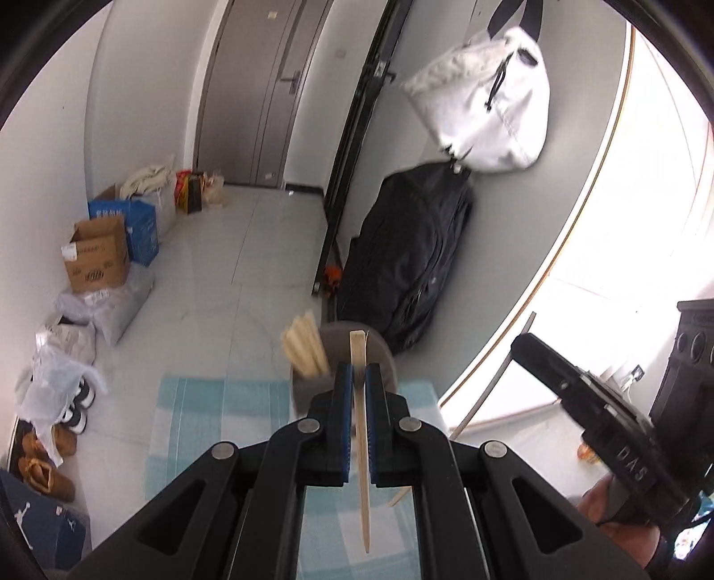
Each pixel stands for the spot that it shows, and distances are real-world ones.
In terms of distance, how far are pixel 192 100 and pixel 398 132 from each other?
1905 millimetres

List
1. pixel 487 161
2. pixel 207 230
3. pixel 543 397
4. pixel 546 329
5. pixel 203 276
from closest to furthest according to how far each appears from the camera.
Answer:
1. pixel 487 161
2. pixel 546 329
3. pixel 543 397
4. pixel 203 276
5. pixel 207 230

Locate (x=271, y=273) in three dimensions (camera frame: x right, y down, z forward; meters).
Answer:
(-0.412, -0.151, 1.299)

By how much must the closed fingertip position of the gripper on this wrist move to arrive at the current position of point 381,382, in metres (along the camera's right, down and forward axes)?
(0.010, -0.005, -0.029)

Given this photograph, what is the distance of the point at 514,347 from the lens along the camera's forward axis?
0.438 ft

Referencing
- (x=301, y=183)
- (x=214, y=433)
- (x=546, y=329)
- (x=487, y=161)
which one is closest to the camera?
(x=214, y=433)

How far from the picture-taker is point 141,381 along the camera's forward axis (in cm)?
67.0

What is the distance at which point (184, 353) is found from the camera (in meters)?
0.819

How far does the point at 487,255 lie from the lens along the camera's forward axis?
17.70 inches

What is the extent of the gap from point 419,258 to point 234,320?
2.670 feet

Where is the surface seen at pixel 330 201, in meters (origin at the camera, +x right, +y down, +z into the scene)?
(-0.209, -0.834, 2.113)

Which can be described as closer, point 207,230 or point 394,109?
point 394,109

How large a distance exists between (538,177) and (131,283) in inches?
50.54

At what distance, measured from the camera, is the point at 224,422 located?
0.320 m

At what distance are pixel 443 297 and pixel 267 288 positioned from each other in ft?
2.841

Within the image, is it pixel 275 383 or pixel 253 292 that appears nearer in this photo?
pixel 275 383

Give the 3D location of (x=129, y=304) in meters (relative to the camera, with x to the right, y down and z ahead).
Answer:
(-0.859, 0.000, 0.779)

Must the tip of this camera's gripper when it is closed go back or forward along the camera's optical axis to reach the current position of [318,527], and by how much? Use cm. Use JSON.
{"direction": "forward", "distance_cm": 11.7}

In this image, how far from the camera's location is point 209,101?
1572 mm

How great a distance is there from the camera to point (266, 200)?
1.999 meters

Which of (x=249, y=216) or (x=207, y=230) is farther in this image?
(x=249, y=216)

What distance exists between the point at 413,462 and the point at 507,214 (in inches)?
17.93

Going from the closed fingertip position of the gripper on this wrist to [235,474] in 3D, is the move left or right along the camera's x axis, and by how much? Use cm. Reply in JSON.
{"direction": "left", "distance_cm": 3.3}

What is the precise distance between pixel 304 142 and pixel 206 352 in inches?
76.22

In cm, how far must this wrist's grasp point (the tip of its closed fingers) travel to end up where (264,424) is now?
27.8

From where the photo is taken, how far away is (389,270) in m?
0.503

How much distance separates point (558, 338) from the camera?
1.625 ft
